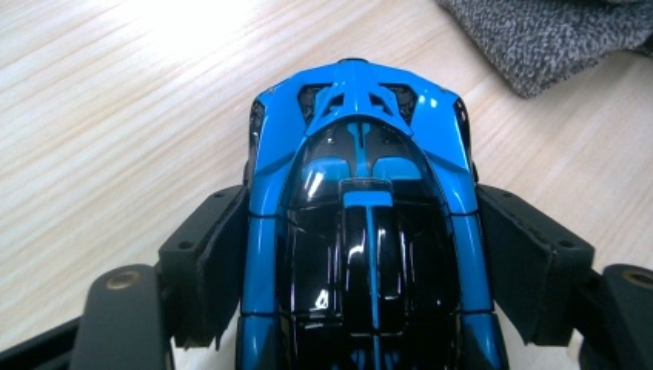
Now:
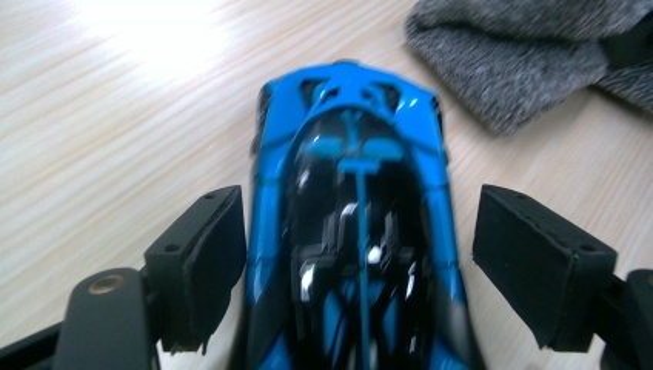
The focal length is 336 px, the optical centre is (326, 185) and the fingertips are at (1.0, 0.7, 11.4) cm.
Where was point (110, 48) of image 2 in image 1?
[116, 17]
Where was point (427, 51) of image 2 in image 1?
[455, 3]
